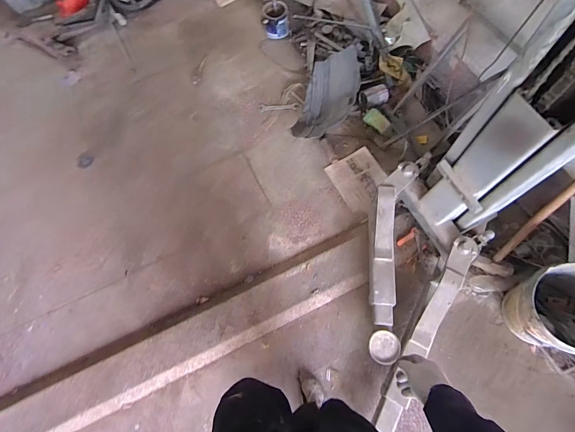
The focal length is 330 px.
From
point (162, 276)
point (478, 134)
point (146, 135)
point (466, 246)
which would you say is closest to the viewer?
point (478, 134)

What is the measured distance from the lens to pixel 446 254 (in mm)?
1420

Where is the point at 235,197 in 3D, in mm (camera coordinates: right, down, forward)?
(-277, -97, 1753)

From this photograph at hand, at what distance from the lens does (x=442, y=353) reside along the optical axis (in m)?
1.39

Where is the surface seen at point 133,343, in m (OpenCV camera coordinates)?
(-0.704, 0.582, 1.486)

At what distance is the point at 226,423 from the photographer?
31.46 inches

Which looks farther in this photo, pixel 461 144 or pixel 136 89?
pixel 136 89

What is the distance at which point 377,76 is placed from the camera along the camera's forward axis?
1874 mm

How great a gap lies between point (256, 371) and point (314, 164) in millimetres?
1058

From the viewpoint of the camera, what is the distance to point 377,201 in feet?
4.75

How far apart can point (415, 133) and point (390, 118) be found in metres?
0.16

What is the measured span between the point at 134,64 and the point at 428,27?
1794mm

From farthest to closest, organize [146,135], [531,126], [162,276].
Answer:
[146,135]
[162,276]
[531,126]

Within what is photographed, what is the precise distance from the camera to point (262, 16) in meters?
2.09

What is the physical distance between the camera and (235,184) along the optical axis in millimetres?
1778

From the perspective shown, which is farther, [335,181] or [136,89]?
[136,89]

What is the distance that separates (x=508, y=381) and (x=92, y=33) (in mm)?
3103

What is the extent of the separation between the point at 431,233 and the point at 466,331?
17.57 inches

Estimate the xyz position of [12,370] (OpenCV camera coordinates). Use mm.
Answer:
(-1287, 720, 1521)

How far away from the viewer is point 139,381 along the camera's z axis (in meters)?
1.44

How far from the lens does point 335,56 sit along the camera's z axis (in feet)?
6.22

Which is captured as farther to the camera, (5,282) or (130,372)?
(5,282)

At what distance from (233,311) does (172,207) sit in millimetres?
672
